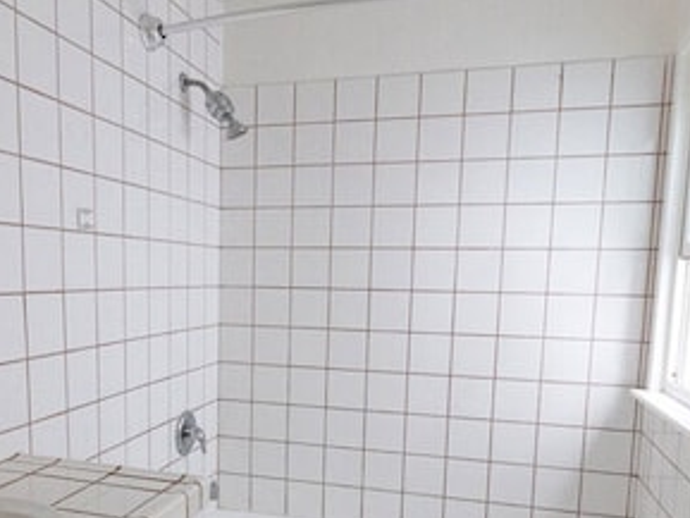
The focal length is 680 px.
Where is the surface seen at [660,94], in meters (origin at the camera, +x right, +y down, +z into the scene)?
(0.92, -0.47, 2.26)

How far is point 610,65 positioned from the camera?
7.52 feet

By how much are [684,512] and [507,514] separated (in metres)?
0.72

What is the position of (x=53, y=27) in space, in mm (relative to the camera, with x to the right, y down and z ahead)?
(-653, -507, 1515)

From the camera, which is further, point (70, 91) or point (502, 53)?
point (502, 53)

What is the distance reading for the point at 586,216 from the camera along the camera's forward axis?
2.30 metres

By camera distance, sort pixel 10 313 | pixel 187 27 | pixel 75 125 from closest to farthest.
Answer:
pixel 10 313 < pixel 75 125 < pixel 187 27

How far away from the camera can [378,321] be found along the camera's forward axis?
243cm

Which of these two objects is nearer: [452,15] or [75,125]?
[75,125]

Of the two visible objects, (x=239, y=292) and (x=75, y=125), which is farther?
(x=239, y=292)

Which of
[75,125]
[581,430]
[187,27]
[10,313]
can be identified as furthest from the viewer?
[581,430]

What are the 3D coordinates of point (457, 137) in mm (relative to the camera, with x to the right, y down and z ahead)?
(353, -385, 2388)

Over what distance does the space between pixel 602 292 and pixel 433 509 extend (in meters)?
0.92

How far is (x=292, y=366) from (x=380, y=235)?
573 millimetres

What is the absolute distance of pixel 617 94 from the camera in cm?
228

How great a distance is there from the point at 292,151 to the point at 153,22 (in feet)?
2.33

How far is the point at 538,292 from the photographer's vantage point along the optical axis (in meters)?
2.32

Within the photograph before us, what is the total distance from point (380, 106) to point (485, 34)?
0.39 metres

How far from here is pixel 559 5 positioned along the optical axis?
2325 millimetres

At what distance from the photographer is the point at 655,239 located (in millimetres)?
2258

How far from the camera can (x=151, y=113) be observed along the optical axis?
1968 mm

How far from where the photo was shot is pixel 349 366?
244 centimetres

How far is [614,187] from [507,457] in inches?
36.7
